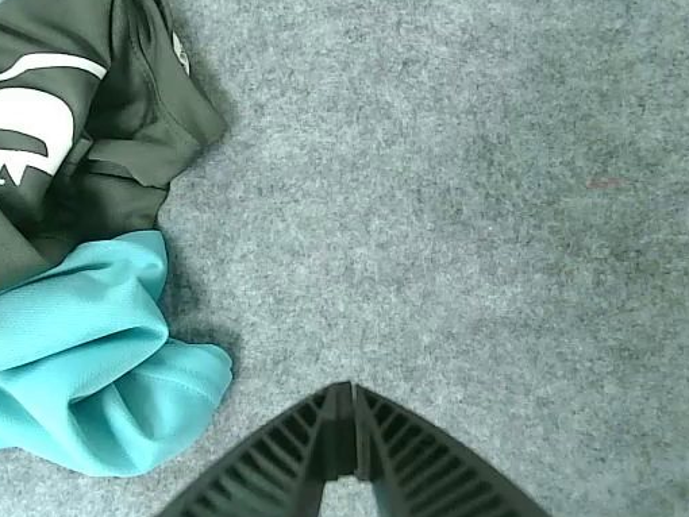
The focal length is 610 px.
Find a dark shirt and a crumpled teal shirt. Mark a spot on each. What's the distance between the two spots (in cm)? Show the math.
Dark shirt: at (56, 119), depth ≈ 24.4 cm
Crumpled teal shirt: at (83, 365), depth ≈ 23.9 cm
Difference in the image plane ≈ 9.8 cm
Depth difference = 24.4 - 23.9 = 0.5 cm
Straight-line distance = √(difference in the image plane² + depth difference²) = √(9.8² + 0.5²) = 9.8 cm
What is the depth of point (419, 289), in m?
0.273
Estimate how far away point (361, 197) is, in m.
0.276
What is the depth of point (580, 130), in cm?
26.7
